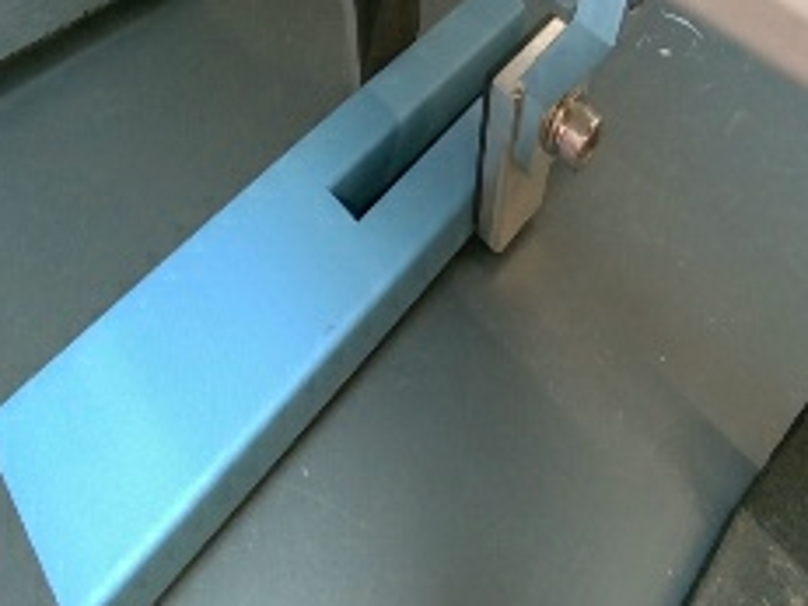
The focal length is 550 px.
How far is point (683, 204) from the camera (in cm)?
14.9
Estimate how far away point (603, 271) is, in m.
0.139
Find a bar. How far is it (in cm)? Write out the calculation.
Location: (267, 345)
Edges: (200, 233), (355, 369)
Size in pixels = sqrt((355 - 200)^2 + (369 - 233)^2) = 206 px
Real size ≈ 4.4 cm
Depth = focal length * real size / size in pixels = 550 * 4.4 / 206 = 11.7 cm
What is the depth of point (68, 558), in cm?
9.7
